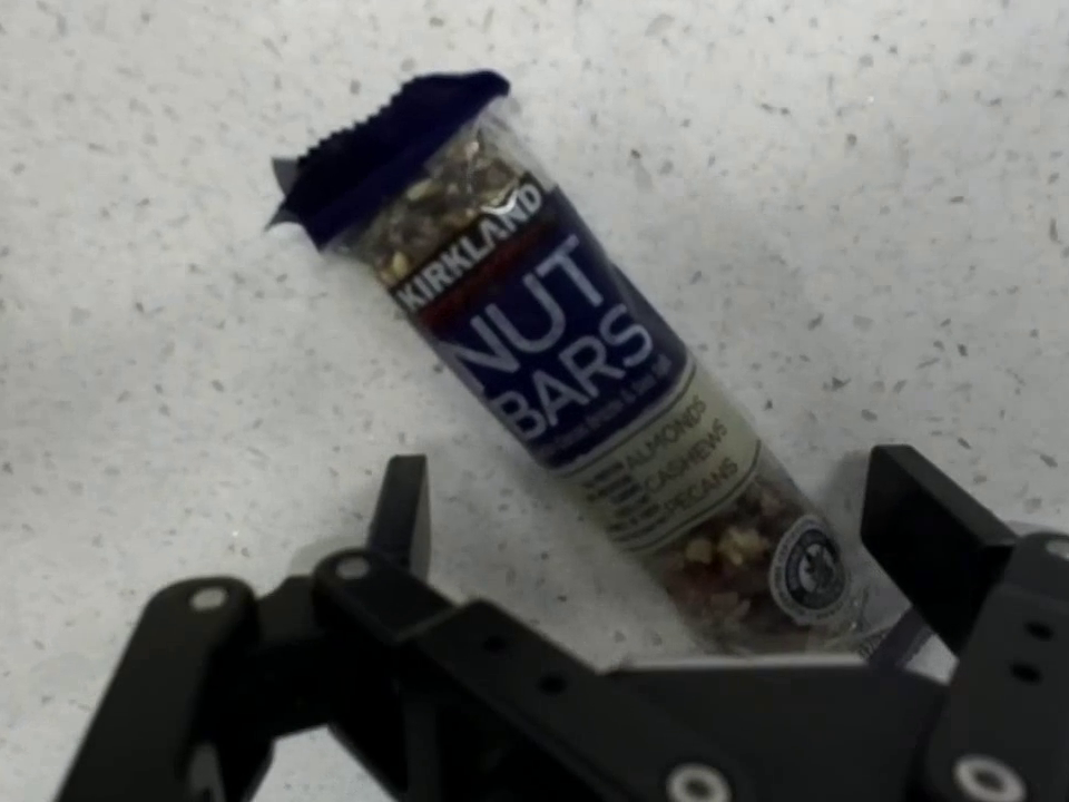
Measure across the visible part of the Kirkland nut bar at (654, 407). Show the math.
Real size ≈ 13.6 cm
Opposite edges: (361, 122), (860, 607)
Apparent size = √((860 − 361)² + (607 − 122)²) = 696 px
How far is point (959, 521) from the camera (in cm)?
12.9
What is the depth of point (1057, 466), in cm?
16.1
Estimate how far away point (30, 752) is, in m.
0.198
